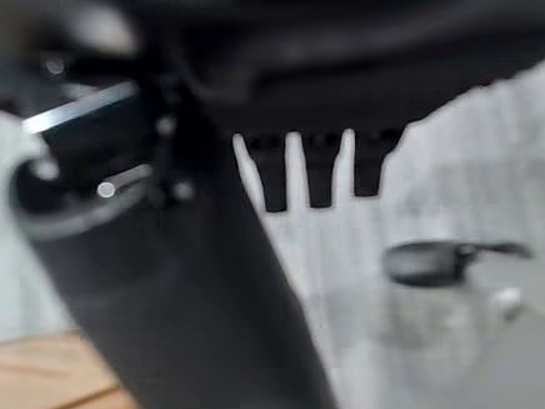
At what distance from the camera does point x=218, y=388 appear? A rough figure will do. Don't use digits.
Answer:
seven centimetres
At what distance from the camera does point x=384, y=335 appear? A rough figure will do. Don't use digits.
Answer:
fifty-nine centimetres
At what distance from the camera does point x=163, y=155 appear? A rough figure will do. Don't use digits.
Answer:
six centimetres
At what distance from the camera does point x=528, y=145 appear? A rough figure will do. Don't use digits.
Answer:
fifty-four centimetres
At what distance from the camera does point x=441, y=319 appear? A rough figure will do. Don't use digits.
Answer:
fifty-six centimetres
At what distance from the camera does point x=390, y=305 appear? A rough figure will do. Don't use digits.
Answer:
fifty-nine centimetres
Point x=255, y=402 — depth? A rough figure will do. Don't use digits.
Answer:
seven centimetres
